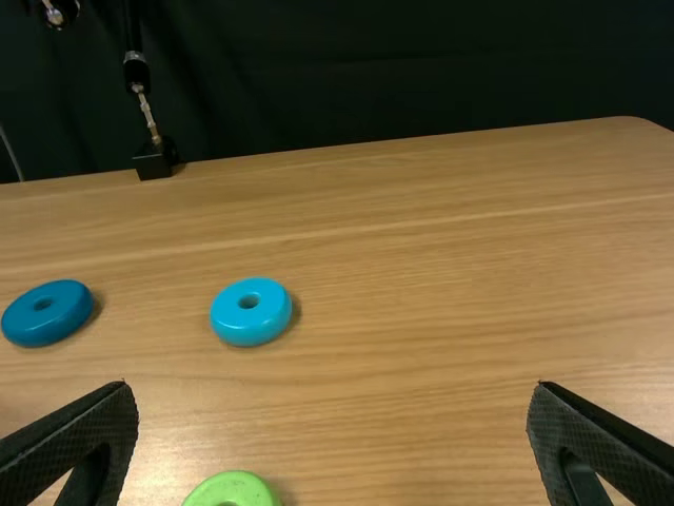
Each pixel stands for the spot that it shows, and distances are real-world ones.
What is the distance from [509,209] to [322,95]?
0.376 m

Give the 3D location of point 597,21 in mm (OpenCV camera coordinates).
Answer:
(396, -346, 599)

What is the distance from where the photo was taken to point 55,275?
0.405 metres

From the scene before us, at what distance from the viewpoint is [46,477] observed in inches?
2.66

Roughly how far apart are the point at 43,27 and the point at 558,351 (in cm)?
75.2

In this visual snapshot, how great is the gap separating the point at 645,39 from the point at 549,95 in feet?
0.474

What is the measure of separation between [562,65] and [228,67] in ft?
1.719

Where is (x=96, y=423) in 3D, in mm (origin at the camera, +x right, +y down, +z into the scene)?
(-47, 34, 80)

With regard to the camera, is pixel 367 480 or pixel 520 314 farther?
pixel 520 314

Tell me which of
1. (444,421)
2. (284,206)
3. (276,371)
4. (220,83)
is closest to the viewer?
(444,421)

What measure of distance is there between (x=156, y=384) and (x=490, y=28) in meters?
0.645

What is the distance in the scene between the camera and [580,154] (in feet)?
1.653

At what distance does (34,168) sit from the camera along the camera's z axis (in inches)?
27.56

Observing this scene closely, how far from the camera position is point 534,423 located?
92 millimetres

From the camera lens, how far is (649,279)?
318 mm

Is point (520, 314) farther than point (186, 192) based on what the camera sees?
No

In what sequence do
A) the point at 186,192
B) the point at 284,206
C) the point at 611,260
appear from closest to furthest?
the point at 611,260
the point at 284,206
the point at 186,192

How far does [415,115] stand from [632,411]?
548 millimetres

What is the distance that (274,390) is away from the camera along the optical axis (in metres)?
0.270

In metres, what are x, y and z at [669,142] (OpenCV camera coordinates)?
(0.426, -0.141, 0.508)

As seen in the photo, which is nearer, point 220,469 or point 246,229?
point 220,469

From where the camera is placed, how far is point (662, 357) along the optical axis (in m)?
0.260

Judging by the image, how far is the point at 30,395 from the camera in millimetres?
286
